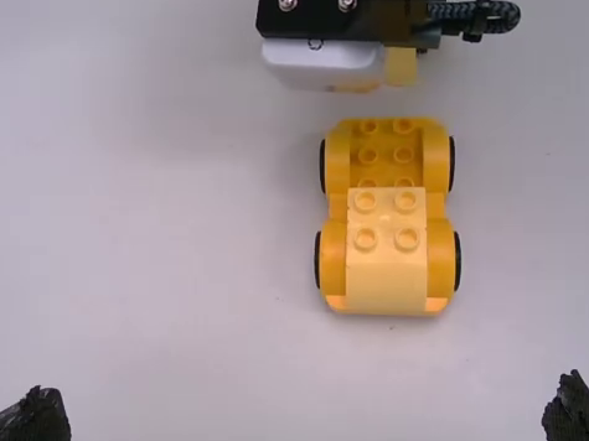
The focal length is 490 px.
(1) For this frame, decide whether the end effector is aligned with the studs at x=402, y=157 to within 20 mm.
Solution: no
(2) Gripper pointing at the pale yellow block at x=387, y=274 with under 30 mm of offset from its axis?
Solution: no
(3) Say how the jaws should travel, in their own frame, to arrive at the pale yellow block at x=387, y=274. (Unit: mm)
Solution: right by 35, down by 24, forward by 96
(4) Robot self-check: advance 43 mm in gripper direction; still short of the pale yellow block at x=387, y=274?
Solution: yes
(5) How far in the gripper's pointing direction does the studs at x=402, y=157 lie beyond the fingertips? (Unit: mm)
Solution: 146
